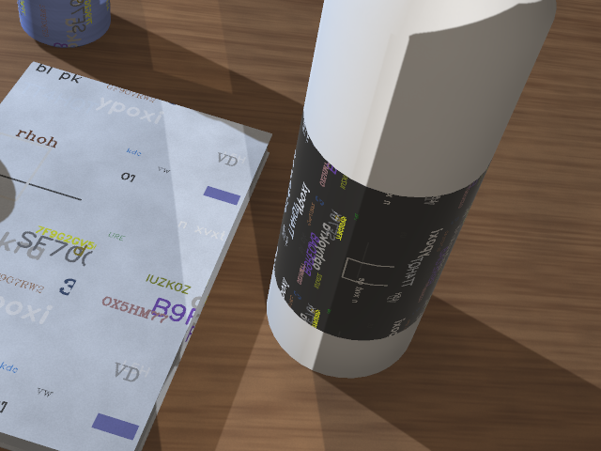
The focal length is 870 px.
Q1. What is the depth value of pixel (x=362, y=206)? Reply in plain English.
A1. The z-distance from the camera to pixel (x=362, y=206) is 37.3cm.

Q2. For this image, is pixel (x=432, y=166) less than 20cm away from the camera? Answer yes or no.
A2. No.

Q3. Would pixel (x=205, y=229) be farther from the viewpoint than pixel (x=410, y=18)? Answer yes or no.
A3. Yes.

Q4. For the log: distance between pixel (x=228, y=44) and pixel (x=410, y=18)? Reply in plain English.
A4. Measured point to point, pixel (x=228, y=44) and pixel (x=410, y=18) are 36.1cm apart.

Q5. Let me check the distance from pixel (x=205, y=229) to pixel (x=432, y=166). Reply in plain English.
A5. The direct distance between pixel (x=205, y=229) and pixel (x=432, y=166) works out to 19.6cm.

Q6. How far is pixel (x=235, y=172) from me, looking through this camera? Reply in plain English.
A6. The distance from the camera to pixel (x=235, y=172) is 54.2cm.

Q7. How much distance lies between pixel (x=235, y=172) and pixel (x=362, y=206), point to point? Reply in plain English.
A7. Pixel (x=235, y=172) and pixel (x=362, y=206) sit about 18.3cm from each other.

